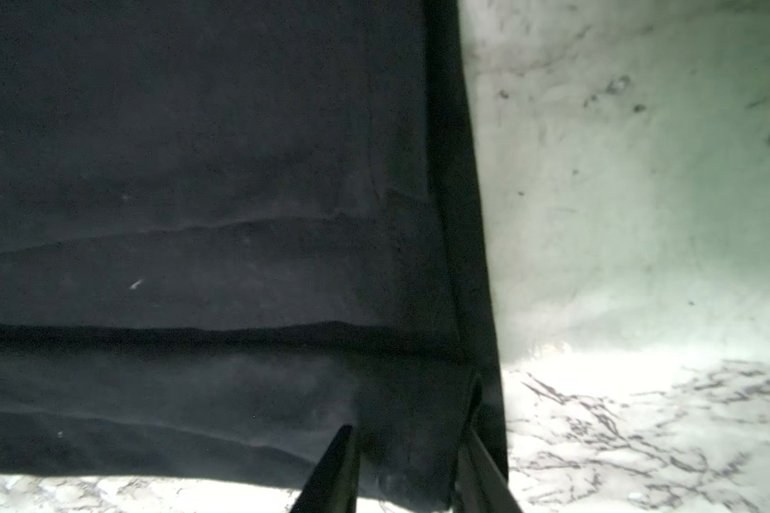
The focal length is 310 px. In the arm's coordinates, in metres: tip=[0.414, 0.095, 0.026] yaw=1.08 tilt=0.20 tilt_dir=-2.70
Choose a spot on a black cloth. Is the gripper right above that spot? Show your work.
Black cloth: at (231, 287)
Spot straight below the gripper: (409, 447)
Gap right in the image ~ -0.059 m
Gap up in the image ~ 0.042 m
Image right, in the arm's axes = (cos(yaw), sin(yaw)) = (cos(1.08), sin(1.08)) = (0.471, 0.882)
Image up, in the arm's axes = (-sin(yaw), cos(yaw)) = (-0.882, 0.471)
Move = gap right * image right + gap up * image up = -0.059 * (0.471, 0.882) + 0.042 * (-0.882, 0.471) = (-0.065, -0.032) m
New position = tip + move = (0.414, 0.095) + (-0.065, -0.032) = (0.349, 0.063) m
Length of the move = sqrt((-0.065)**2 + (-0.032)**2) = 0.072 m
Lined up (within 0.02 m)? 0.072 >= 0.02, so no
